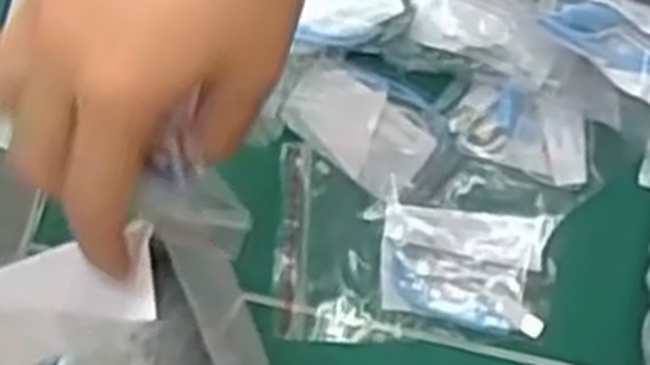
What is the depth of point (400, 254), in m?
0.510
